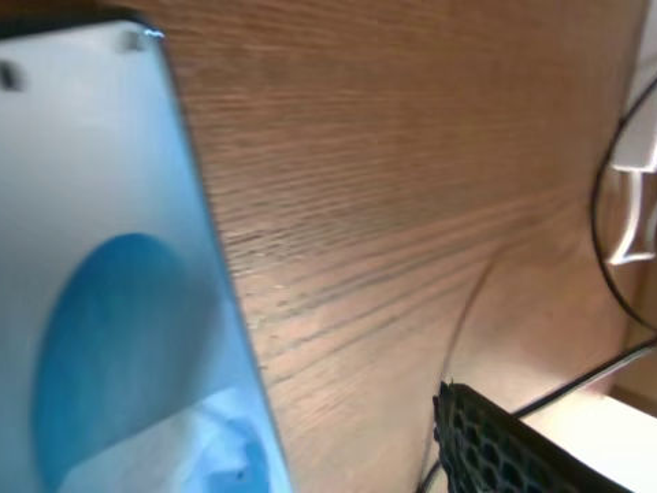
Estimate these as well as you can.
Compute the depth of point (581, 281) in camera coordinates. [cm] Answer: 37.9 cm
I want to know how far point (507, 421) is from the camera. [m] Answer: 0.084 m
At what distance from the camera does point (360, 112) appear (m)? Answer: 0.135 m
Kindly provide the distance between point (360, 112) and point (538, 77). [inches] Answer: 5.2 in
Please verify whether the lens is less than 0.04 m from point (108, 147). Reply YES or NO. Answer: NO
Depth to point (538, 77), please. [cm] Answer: 22.2 cm
